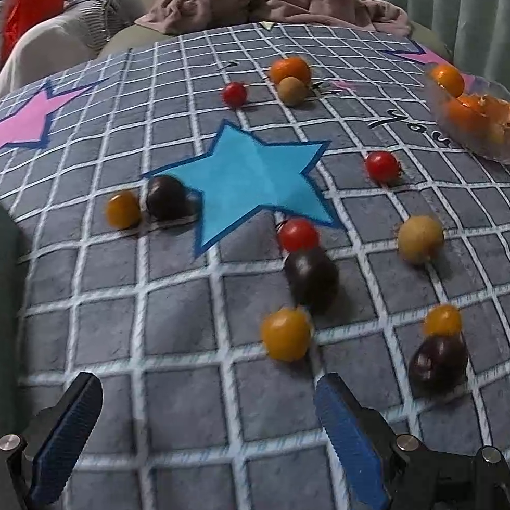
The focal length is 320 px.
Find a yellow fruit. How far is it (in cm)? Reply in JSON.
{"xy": [287, 330], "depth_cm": 12.4}
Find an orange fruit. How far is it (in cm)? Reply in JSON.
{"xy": [293, 67], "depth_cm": 22.7}
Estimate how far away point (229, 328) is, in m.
0.146
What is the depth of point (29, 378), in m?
0.146
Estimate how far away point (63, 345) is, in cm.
15.3
